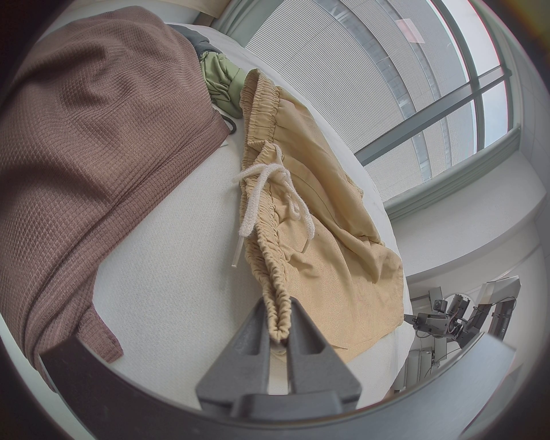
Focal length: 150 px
> I'd like the distance from the camera to point (193,97).
A) 6.4 cm
B) 9.8 cm
B
> How far back from the lens is point (346,341)?
A) 27.1 cm
B) 13.8 cm
C) 19.3 cm
B
> What distance separates point (372,284) from the camera?
A) 53.1 cm
B) 24.5 cm
C) 11.3 cm
B
> Estimate how far point (372,284) lies from point (191,247) in the physical scene.
A) 21.5 cm
B) 31.1 cm
C) 65.2 cm
D) 45.1 cm
B
> Camera distance of point (165,198)?
A) 4.0 cm
B) 40.7 cm
C) 8.7 cm
D) 18.9 cm
C
